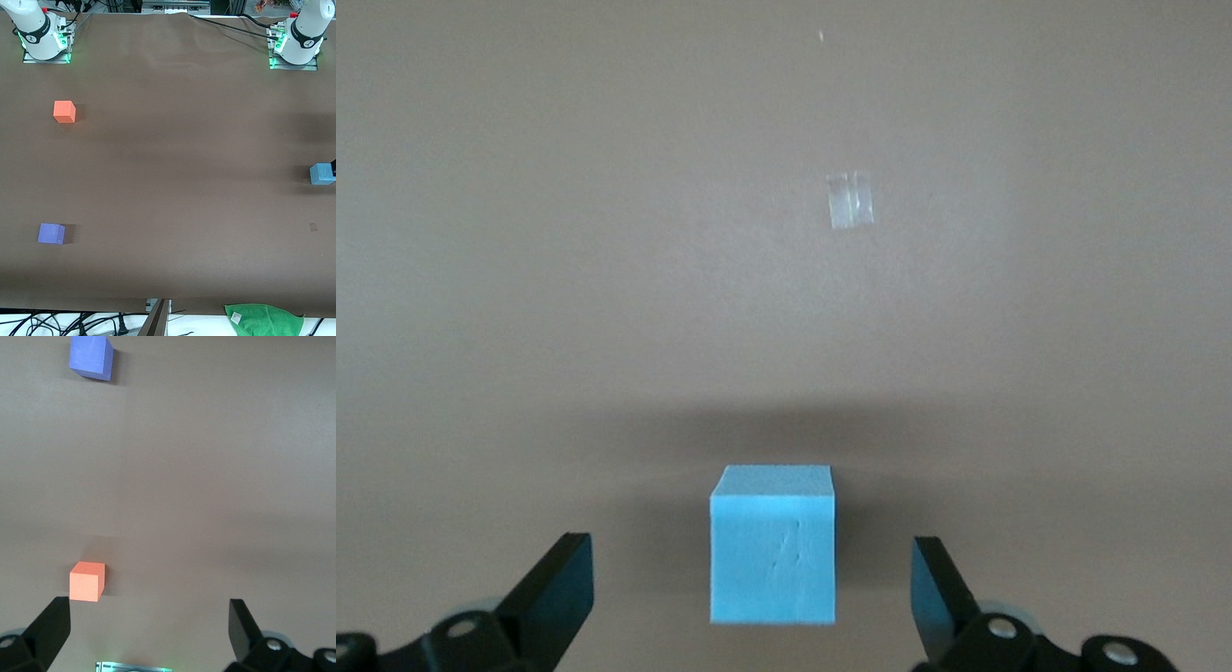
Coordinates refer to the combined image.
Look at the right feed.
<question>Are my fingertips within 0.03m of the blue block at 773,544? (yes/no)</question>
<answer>No</answer>
